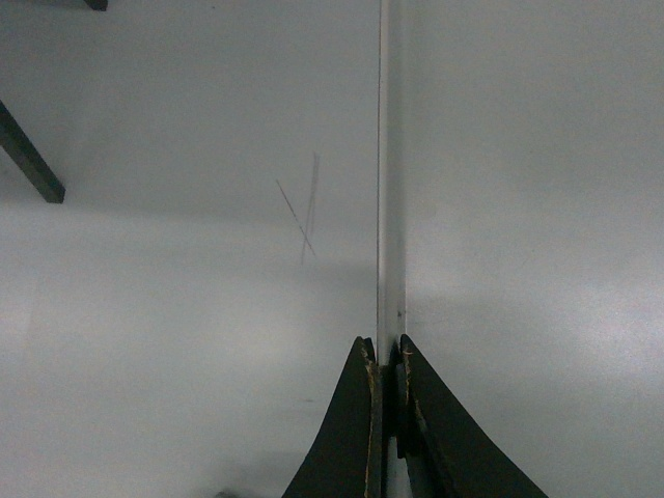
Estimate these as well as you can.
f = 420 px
closer: the spot at column 383, row 356 or the spot at column 630, row 67 = spot at column 383, row 356
closer: the spot at column 562, row 67 or the spot at column 413, row 384 = spot at column 413, row 384
closer: the spot at column 602, row 17 or the spot at column 517, row 253 = spot at column 517, row 253
